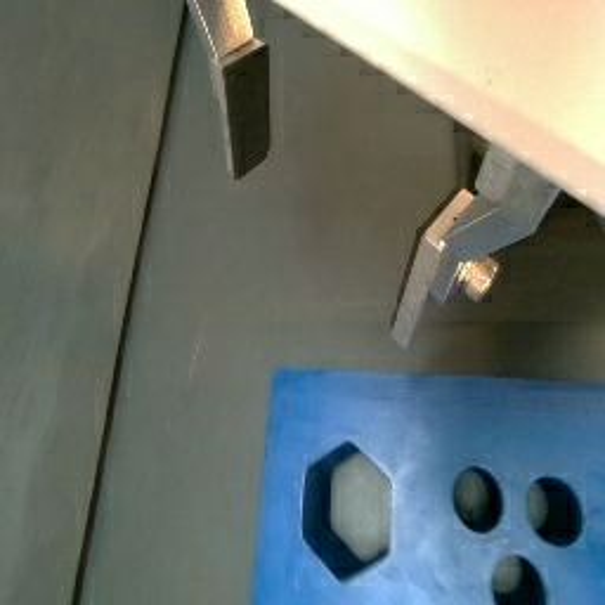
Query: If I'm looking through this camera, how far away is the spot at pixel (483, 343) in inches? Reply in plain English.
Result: The z-distance from the camera to the spot at pixel (483, 343) is 8.1 inches.
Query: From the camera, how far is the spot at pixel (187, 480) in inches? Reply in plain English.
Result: The range from the camera to the spot at pixel (187, 480) is 9.8 inches.
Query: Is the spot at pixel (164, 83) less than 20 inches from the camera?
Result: Yes.
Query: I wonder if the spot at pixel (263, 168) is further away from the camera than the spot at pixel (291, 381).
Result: Yes.
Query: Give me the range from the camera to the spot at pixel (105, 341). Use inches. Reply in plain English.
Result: Seen from the camera, the spot at pixel (105, 341) lies at a depth of 11.2 inches.
